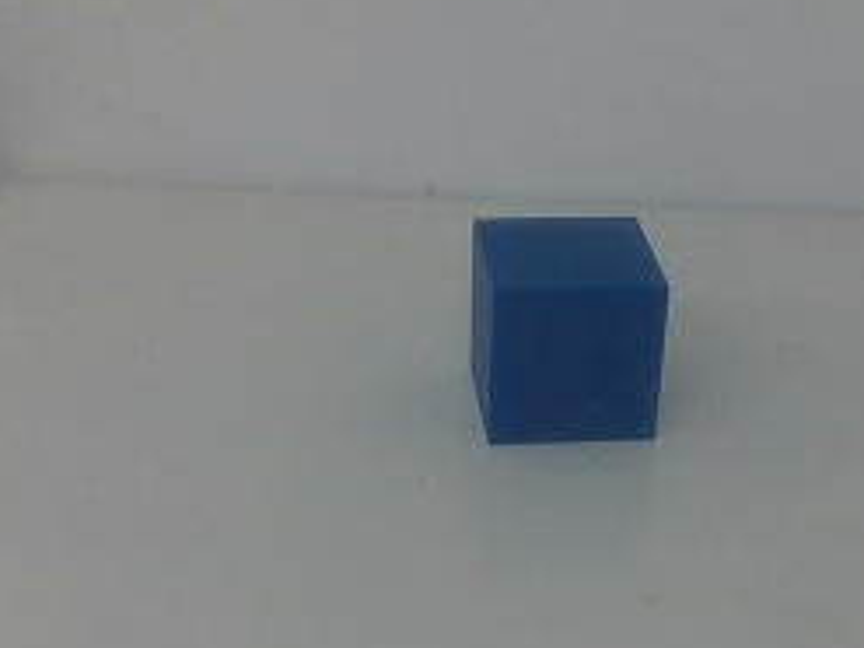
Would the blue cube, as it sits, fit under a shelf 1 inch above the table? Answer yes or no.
No
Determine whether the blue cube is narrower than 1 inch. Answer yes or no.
No
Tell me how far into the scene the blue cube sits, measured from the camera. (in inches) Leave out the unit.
17.5
